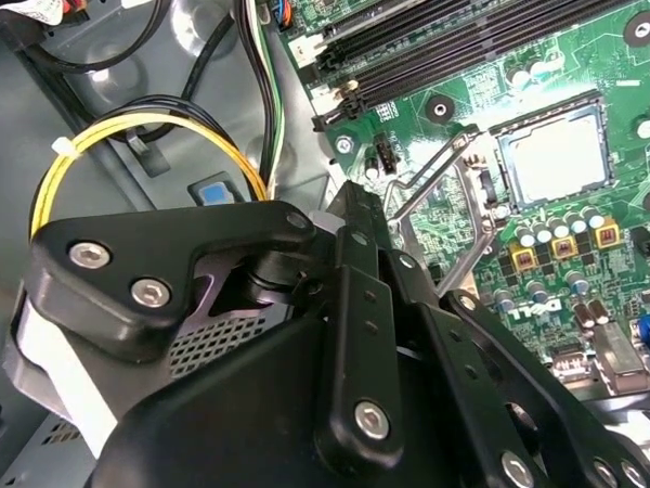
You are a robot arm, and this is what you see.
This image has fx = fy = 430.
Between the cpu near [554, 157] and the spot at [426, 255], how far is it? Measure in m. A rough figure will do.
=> 0.07
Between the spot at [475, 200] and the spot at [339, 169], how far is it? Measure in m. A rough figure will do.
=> 0.07
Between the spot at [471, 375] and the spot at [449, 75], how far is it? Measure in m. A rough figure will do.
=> 0.13
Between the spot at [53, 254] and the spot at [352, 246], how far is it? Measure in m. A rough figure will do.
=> 0.07
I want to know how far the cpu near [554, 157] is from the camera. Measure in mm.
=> 178
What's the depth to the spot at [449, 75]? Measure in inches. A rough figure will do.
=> 7
